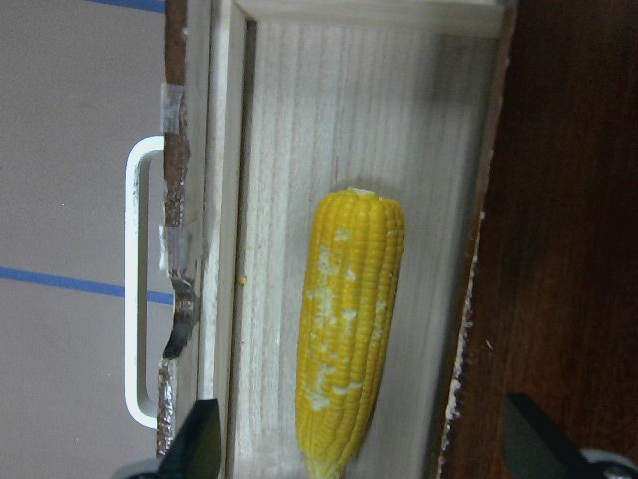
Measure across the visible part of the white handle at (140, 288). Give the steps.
Real span ≈ 16.1 cm
Edge pixels: (137, 421), (145, 137)
Span in the image = √((145 − 137)² + (421 − 137)²) = 284 px
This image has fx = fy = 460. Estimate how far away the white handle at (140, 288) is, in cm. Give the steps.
Depth = focal length × real span ÷ span in the image = 460 × 16.1 ÷ 284 = 26.1 cm
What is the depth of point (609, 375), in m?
0.20
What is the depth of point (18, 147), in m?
0.39
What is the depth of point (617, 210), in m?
0.19
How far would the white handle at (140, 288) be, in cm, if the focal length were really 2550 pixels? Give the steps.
Depth = focal length × real span ÷ span in the image = 2550 × 16.1 ÷ 284 = 144.6 cm
